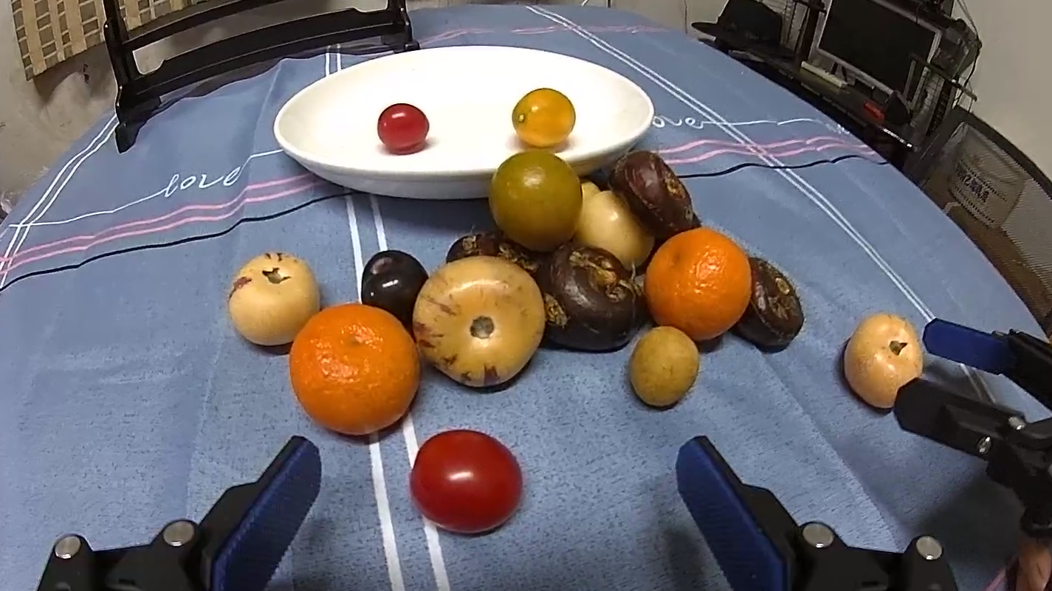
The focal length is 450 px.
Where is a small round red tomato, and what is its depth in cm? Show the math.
Pixel: (466, 482)
Endpoints: (413, 464), (521, 500)
Size in the image = √((521 − 413)² + (500 − 464)²) = 114 px
Real size ≈ 3.2 cm
Distance from the camera = focal length × real size ÷ size in the image = 450 × 3.2 ÷ 114 = 12.6 cm
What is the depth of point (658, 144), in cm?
30.0
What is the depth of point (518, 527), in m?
0.127
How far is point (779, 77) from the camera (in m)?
0.937
